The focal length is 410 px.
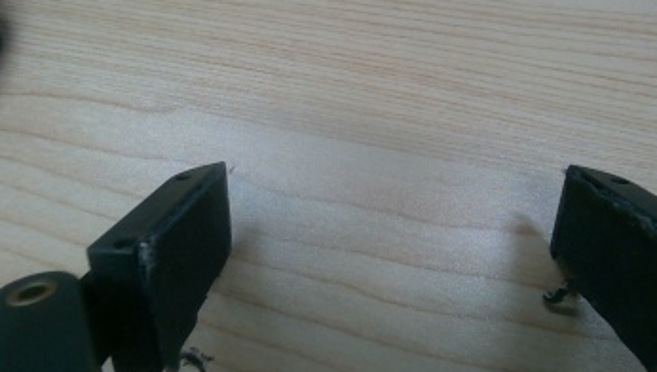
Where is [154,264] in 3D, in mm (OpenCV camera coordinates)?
(-26, 12, 64)

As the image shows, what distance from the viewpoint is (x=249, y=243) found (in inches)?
4.10

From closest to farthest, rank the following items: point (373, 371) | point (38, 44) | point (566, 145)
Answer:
point (373, 371)
point (566, 145)
point (38, 44)

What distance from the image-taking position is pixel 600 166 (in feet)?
0.360

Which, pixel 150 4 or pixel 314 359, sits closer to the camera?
pixel 314 359

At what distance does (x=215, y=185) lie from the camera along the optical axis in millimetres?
89

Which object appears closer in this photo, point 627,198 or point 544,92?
point 627,198

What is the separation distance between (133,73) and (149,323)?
0.303ft

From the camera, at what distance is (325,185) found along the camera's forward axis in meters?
0.110

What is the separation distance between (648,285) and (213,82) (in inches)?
4.61

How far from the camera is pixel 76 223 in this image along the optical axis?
10.9 cm

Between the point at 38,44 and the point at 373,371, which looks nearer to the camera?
the point at 373,371

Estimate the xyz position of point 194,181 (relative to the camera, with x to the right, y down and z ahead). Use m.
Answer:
(-0.027, -0.001, 0.085)

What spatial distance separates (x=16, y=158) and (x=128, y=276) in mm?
83

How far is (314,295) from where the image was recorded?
0.321 feet

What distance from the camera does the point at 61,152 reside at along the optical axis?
0.118 metres

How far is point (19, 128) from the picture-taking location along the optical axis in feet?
0.402

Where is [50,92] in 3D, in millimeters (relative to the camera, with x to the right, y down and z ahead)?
(-85, -29, 128)

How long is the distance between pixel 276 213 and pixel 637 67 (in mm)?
120

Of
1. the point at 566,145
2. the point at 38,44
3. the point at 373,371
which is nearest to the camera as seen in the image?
the point at 373,371

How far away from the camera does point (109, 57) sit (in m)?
0.133

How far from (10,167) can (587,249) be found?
14.4cm
